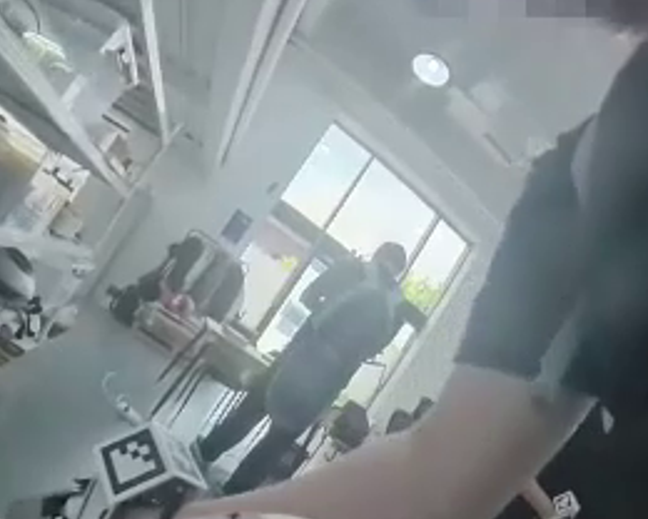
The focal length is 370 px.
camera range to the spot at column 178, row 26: 3.1 metres
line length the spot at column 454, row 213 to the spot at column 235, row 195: 3.9 metres
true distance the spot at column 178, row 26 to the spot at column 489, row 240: 6.2 metres
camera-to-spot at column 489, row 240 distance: 7.2 metres
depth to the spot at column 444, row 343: 7.0 metres
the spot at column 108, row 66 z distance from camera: 1.1 metres
